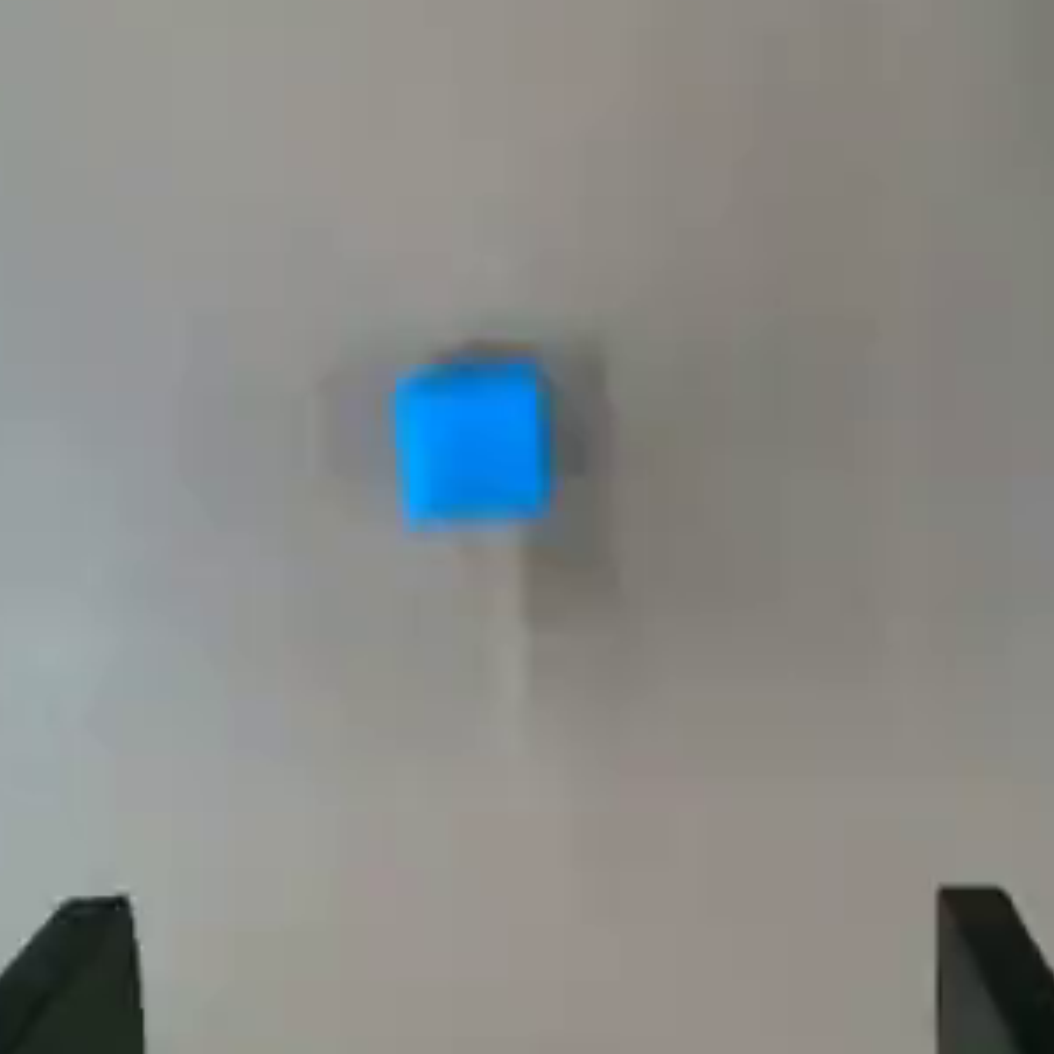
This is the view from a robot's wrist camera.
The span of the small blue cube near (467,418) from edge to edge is 2 centimeters.
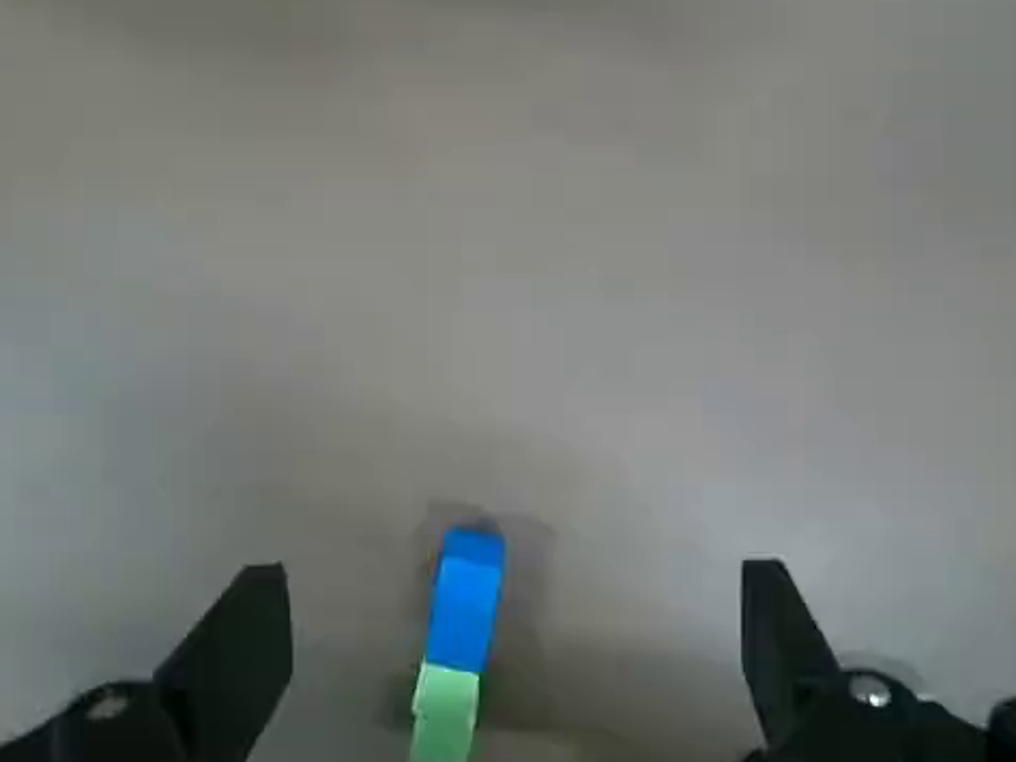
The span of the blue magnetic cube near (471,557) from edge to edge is 2 centimeters.
